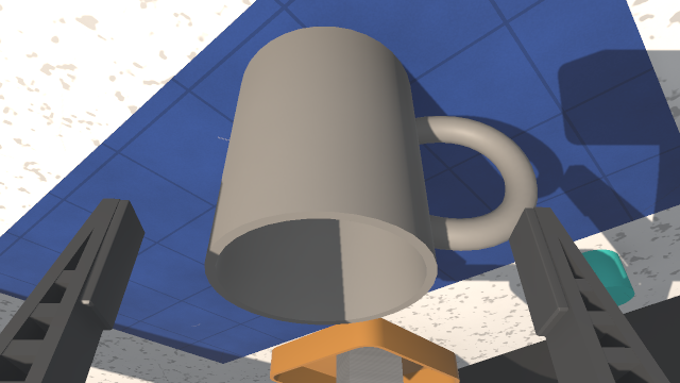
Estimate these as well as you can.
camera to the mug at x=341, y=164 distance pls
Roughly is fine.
Somewhere near 12cm.
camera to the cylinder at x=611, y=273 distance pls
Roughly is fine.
Somewhere near 27cm.
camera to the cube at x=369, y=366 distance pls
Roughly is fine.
Somewhere near 36cm.
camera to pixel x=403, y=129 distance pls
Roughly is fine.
Somewhere near 14cm.
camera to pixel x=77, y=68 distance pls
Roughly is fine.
Somewhere near 18cm.
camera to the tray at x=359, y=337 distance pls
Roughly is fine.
Somewhere near 34cm.
